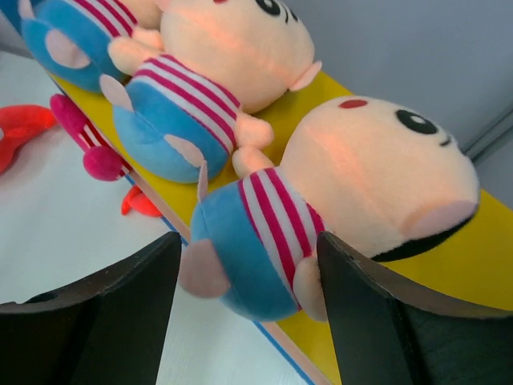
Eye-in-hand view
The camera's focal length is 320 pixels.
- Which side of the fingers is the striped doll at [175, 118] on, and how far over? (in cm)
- 5 centimeters left.
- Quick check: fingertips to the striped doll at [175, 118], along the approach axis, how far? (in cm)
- 9 centimeters.
